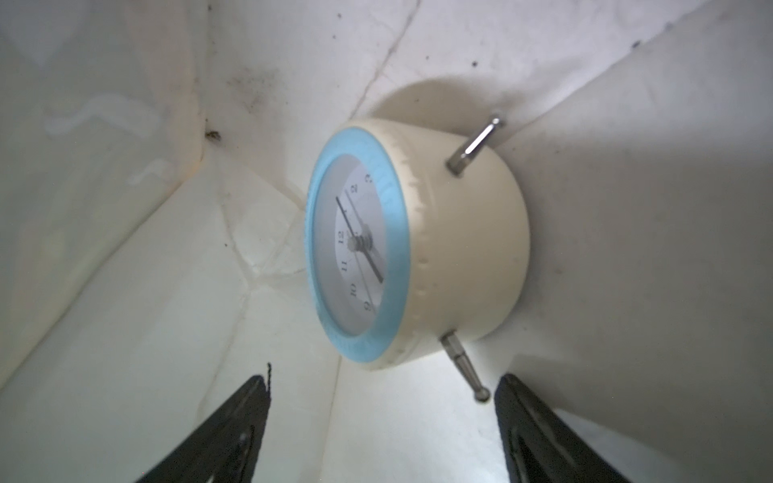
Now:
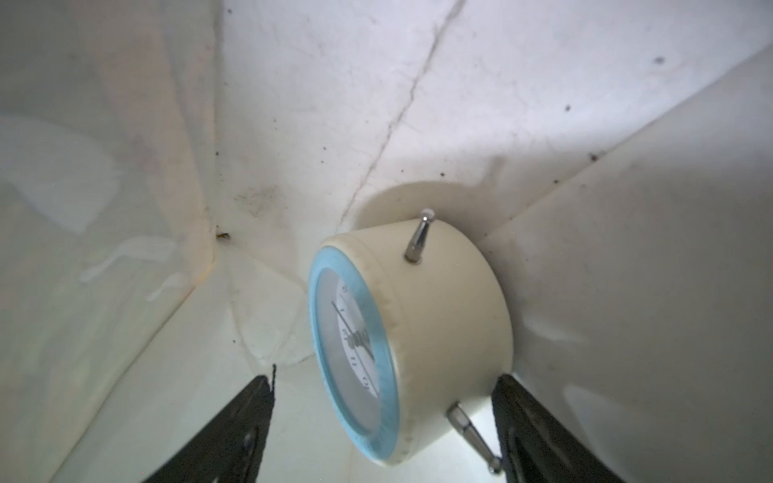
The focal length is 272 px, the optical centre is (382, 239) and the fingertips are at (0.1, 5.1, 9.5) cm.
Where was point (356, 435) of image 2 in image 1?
[337, 336]
